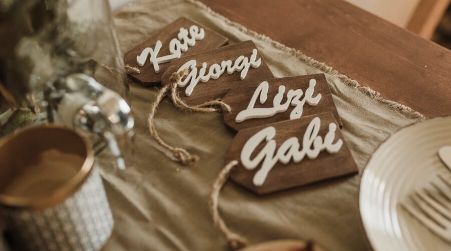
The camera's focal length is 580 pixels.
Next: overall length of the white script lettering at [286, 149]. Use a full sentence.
Judging from the image, the white script lettering at [286, 149] is about 2.9 inches long.
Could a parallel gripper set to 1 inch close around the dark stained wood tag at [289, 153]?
no
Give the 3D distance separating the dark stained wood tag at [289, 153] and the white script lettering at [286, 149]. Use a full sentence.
Measured in 3D, the distance from the dark stained wood tag at [289, 153] to the white script lettering at [286, 149] is 0.2 inches.
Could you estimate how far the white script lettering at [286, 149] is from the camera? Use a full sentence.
The picture puts the white script lettering at [286, 149] at a depth of 17.5 inches.
